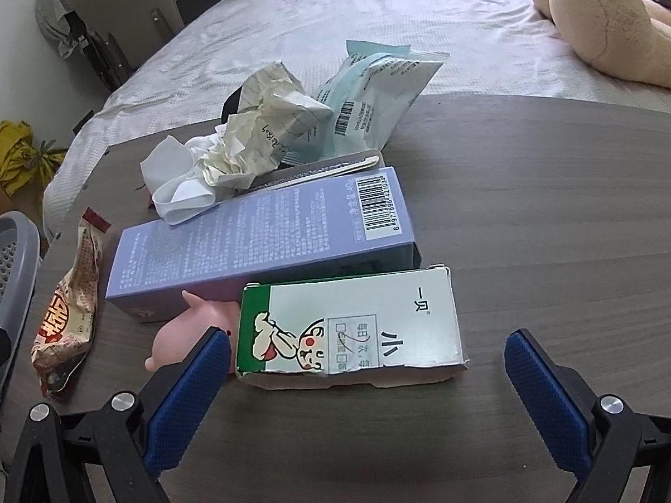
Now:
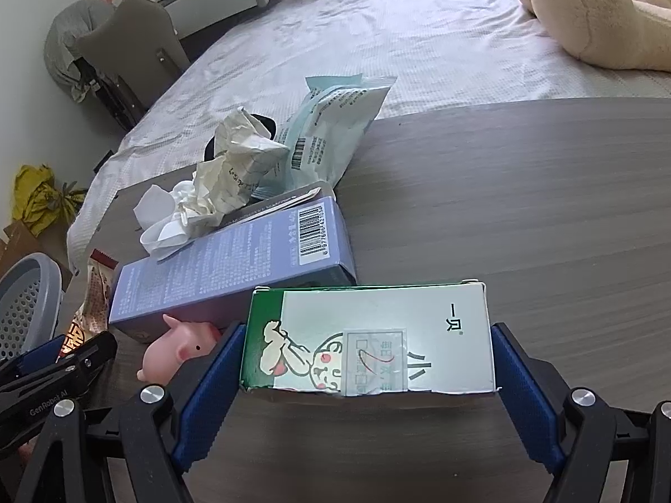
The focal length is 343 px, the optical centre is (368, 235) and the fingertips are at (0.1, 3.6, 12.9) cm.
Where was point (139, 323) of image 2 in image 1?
[148, 300]
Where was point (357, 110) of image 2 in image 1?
[405, 81]
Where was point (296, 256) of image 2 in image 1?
[361, 230]
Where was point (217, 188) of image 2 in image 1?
[249, 146]
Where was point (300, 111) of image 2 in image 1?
[343, 74]
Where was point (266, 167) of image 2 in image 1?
[302, 129]
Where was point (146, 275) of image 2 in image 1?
[156, 242]
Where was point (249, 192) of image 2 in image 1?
[281, 155]
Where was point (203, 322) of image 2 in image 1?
[232, 301]
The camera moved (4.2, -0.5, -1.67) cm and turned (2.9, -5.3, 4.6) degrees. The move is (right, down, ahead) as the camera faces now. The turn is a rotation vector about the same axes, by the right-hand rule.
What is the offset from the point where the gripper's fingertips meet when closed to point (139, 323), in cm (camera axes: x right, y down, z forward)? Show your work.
In image 1: (148, 300)
Lens distortion: too large to triangulate
Estimated depth ≈ 16.1 cm
Right of the camera ≈ -13.2 cm
Down from the camera ≈ 5.1 cm
Offset = (right, down, depth) - fingertips = (-13.2, 5.1, 16.1) - (0.1, 3.6, 12.9) = (-13.3, 1.5, 3.2) cm
Between the fingers? no
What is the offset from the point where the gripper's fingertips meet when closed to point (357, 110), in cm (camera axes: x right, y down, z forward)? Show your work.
In image 1: (405, 81)
Lens distortion: small
With the camera's turn undone = (405, 81) rotated by (-2.9, 5.3, -4.6) degrees = (425, 96)
Shift in x = 425 - 357 = 68 px
Pixels from centre = 425 - 368 = 57 px
Depth = (focal length × move right - pixels from centre × move ahead) / shift = (343 × 4.2 - 57 × (-1.67)) / 68 = (1440.6 - (-95.19)) / 68 = 1535.79 / 68 = 22.6 cm
Right of the camera ≈ -0.8 cm
Down from the camera ≈ -8.6 cm
Offset = (right, down, depth) - fingertips = (-0.8, -8.6, 22.6) - (0.1, 3.6, 12.9) = (-0.9, -12.2, 9.7) cm
Between the fingers? no
